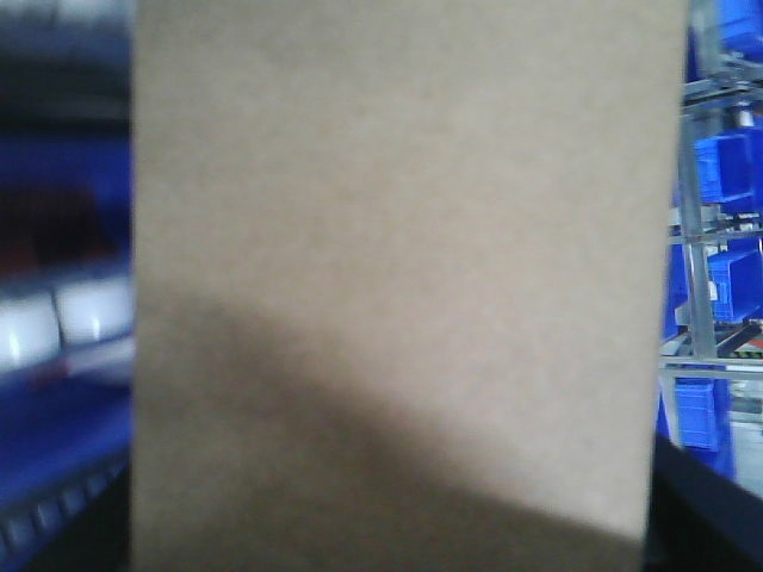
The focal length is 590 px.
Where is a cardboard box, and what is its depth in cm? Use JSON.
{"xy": [405, 261], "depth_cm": 7.1}
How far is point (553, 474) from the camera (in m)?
0.072
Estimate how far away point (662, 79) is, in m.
0.069
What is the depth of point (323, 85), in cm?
7.0
